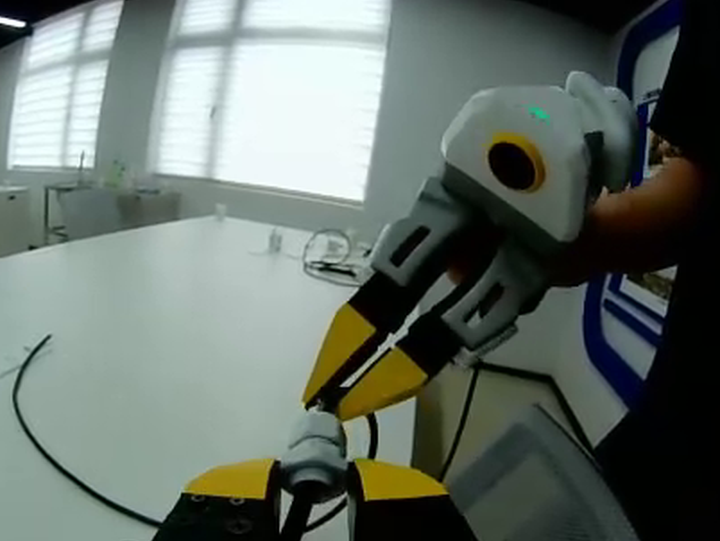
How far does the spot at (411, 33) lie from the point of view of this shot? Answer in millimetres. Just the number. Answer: 2172
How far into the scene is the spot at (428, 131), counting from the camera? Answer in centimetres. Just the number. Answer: 228.7
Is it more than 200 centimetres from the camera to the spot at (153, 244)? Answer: Nope.
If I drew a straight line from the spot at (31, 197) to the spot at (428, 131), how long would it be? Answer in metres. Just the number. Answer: 3.620
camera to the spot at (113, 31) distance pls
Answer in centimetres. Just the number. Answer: 253.8
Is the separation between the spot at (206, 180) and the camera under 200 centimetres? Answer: Nope.
